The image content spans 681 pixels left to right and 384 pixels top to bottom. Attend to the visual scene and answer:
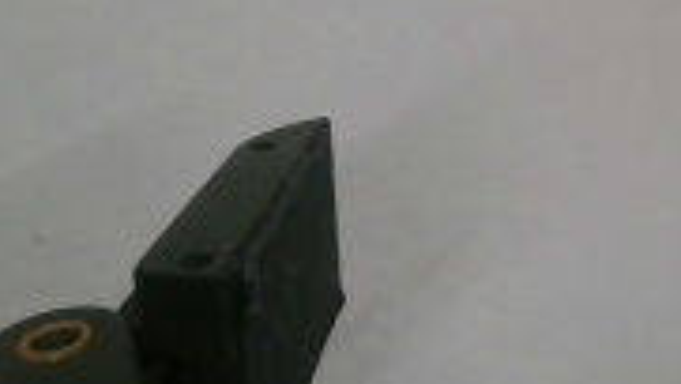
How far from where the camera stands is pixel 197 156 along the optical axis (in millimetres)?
160

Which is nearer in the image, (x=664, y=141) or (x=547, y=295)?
(x=547, y=295)

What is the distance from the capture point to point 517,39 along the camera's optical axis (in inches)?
7.44

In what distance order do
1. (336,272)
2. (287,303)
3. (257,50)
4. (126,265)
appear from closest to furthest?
(287,303)
(336,272)
(126,265)
(257,50)

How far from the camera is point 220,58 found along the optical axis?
6.70 inches

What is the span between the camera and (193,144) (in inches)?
6.34

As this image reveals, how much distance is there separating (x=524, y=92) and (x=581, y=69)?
0.060 feet

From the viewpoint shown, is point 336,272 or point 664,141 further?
point 664,141

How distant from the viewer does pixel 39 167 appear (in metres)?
0.15

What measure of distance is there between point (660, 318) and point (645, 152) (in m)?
0.04

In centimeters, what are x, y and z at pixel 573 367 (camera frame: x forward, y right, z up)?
(15.8, 4.6, -3.5)

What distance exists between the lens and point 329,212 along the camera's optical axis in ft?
0.36

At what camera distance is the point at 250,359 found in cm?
7.6

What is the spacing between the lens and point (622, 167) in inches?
7.11

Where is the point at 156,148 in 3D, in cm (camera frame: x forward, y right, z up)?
(15.9, -3.3, 0.8)

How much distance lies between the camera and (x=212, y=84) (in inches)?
6.58

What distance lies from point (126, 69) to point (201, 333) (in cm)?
10.1

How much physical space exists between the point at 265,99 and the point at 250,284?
0.10 m

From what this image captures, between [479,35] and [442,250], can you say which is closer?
[442,250]

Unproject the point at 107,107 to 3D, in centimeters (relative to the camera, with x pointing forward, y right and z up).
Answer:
(16.1, -4.2, 1.6)

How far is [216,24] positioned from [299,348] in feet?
0.32

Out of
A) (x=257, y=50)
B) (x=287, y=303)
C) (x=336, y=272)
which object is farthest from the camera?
(x=257, y=50)
